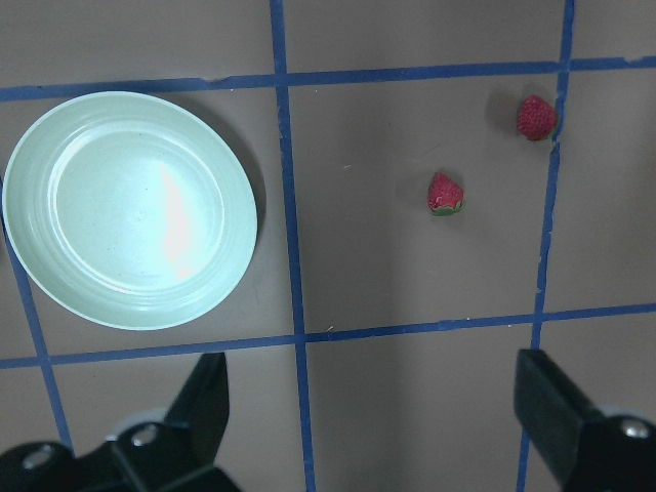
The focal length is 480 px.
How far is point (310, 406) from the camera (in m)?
0.49
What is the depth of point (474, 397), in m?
0.51
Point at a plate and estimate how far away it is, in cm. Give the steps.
Location: (128, 204)
Edges: (22, 139), (237, 282)
Size in the image = √((237 - 22)² + (282 - 139)²) = 258 px
Actual size ≈ 19.7 cm
Depth = focal length · actual size / size in the image = 480 · 19.7 / 258 = 36.7 cm
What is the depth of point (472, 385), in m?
0.50
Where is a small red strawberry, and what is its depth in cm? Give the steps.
Location: (536, 118)
Edges: (521, 107), (552, 133)
Size in the image = √((552 - 521)² + (133 - 107)²) = 40 px
Actual size ≈ 3.3 cm
Depth = focal length · actual size / size in the image = 480 · 3.3 / 40 = 39.6 cm
